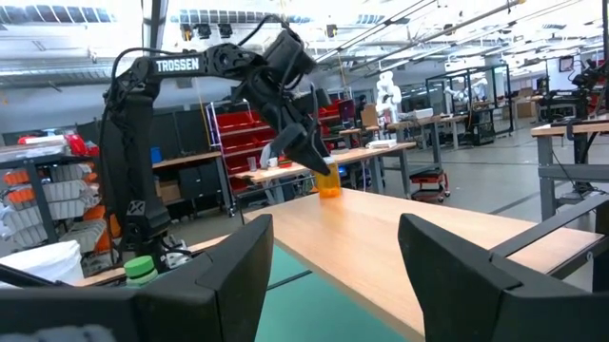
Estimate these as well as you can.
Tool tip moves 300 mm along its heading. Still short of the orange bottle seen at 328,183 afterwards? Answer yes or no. yes
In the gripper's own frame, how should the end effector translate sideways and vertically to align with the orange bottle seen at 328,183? 28 mm right, then 150 mm down
